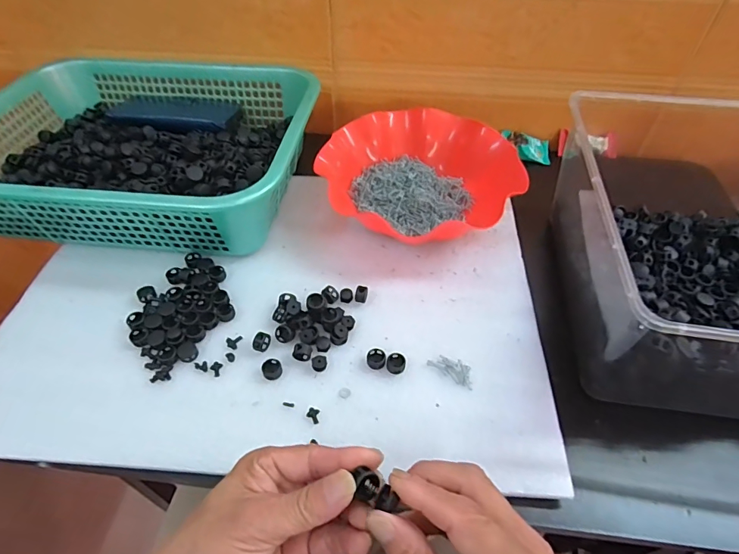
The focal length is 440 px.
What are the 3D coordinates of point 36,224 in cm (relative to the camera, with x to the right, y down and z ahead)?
(-35.7, -5.6, 47.2)

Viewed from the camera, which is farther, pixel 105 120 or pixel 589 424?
pixel 105 120

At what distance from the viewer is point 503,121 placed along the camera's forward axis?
0.633 metres

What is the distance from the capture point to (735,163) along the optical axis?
679 mm

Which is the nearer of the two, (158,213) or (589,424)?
(589,424)

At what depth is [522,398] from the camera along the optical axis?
14.96 inches

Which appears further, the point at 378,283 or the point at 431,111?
the point at 431,111

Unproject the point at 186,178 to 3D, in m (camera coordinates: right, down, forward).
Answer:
(-0.191, -0.103, 0.461)

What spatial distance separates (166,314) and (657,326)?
16.06 inches

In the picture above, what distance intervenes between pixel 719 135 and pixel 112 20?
2.847 ft

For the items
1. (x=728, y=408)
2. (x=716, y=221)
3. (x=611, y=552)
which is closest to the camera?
(x=728, y=408)

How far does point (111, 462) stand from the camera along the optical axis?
13.64 inches

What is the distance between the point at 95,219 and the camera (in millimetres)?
448

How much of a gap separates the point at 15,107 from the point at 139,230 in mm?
288

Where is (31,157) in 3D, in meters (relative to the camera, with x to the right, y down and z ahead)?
(-0.399, -0.141, 0.519)

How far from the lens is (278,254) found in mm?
490

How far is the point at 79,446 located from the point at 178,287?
16.2 centimetres

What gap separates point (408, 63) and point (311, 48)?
0.434ft

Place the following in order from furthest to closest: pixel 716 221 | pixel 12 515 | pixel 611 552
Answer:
pixel 12 515
pixel 611 552
pixel 716 221

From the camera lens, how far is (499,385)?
38.8cm

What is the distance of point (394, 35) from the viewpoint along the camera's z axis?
576mm

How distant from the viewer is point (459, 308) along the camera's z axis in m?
0.446

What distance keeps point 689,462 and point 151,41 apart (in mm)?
785
